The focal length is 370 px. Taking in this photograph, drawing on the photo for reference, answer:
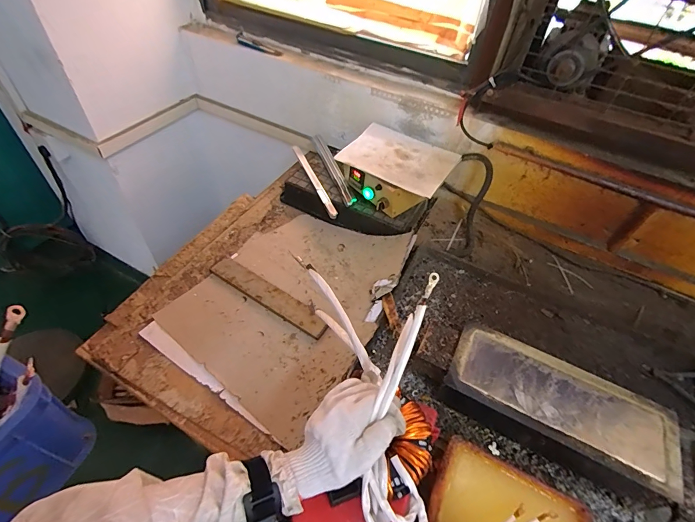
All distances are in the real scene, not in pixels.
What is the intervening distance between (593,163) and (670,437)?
54.5 centimetres

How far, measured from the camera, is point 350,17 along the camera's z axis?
96.0cm

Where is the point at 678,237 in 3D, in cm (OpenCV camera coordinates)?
(74.3, -5.2, 81.8)

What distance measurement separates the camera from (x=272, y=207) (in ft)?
3.286

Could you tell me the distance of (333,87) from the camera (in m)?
1.022

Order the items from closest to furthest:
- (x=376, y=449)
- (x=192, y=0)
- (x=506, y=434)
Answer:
1. (x=376, y=449)
2. (x=506, y=434)
3. (x=192, y=0)

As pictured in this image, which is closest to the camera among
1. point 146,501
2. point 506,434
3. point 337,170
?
point 146,501

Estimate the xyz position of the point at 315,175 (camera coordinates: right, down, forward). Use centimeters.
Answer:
(-8.8, -23.4, 99.3)

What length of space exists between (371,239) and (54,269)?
1695 mm

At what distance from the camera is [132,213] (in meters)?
1.516

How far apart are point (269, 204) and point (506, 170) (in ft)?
2.045

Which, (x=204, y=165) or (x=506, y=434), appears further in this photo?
(x=204, y=165)

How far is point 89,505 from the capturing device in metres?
0.279

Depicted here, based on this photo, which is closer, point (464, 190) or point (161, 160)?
point (464, 190)

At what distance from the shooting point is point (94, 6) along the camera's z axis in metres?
0.982

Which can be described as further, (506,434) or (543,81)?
(543,81)

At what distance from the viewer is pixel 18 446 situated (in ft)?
1.622

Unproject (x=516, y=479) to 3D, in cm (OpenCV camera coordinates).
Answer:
(24.4, 31.6, 52.8)

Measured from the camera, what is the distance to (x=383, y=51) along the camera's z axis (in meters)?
0.969

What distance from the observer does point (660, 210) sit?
0.816m

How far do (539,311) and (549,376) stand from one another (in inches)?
8.73

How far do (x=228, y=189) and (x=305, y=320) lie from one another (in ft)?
3.263

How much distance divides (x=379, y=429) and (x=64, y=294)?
187.7cm
